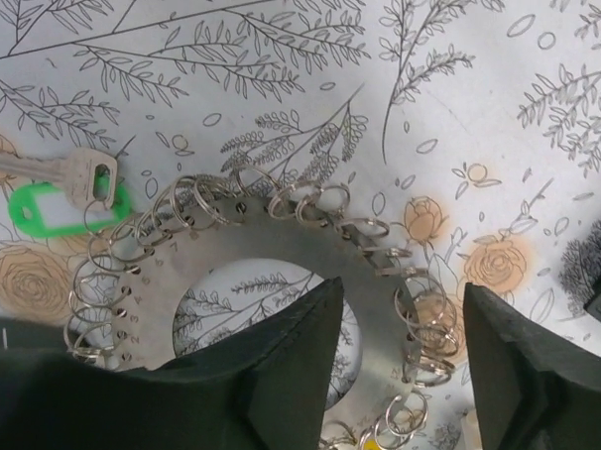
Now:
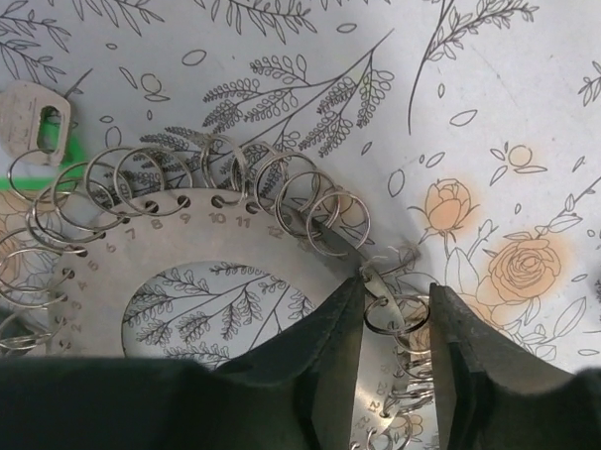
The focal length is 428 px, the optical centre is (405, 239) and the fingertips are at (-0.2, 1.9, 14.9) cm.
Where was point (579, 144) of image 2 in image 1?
[525, 158]
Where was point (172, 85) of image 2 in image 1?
[195, 142]
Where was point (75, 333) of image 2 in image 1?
[135, 345]
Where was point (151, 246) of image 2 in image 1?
[191, 255]
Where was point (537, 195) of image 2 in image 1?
[496, 204]
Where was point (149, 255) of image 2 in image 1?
[190, 263]
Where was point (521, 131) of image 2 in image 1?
[475, 152]
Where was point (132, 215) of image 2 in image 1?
[174, 231]
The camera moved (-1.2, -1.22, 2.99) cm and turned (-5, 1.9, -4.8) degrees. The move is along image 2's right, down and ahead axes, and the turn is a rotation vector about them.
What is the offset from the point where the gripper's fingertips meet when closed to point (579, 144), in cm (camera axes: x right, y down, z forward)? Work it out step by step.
Same point in image 1: (525, 158)
Lens distortion: small
Corrected for the turn = (525, 158) rotated by (5, -1.9, 4.8) degrees = (520, 129)
Shift in x = 520 − 579 = -59 px
Pixels from centre = 520 − 405 = 115 px
Depth = (focal length × move right − pixels from centre × move ahead) / shift = (428 × (-1.2) − 115 × 2.99) / (-59) = (-513.6 − 343.85) / (-59) = -857.45 / (-59) = 14.5 cm
Right of the camera = (x − centre x) × depth / focal length = (579 − 405) × 14.5 / 428 = 5.9 cm
Down from the camera = (y − centre y) × depth / focal length = (144 − 239) × 14.5 / 428 = -3.2 cm
From the fingertips = (right, down, depth) − fingertips = (5.9, -3.2, 14.5) − (-0.2, 1.9, 14.9) = (6.1, -5.1, -0.4) cm
Between the fingers? no
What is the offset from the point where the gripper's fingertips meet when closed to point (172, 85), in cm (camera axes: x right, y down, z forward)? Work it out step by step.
Same point in image 1: (195, 142)
Lens distortion: small, but the shift is too small to rely on once the turn is undone
Depth by eye ≈ 13.2 cm
Right of the camera = (x − centre x) × depth / focal length = (172 − 405) × 13.2 / 428 = -7.2 cm
Down from the camera = (y − centre y) × depth / focal length = (85 − 239) × 13.2 / 428 = -4.7 cm
From the fingertips = (right, down, depth) − fingertips = (-7.2, -4.7, 13.2) − (-0.2, 1.9, 14.9) = (-7.0, -6.6, -1.7) cm
Between the fingers? no
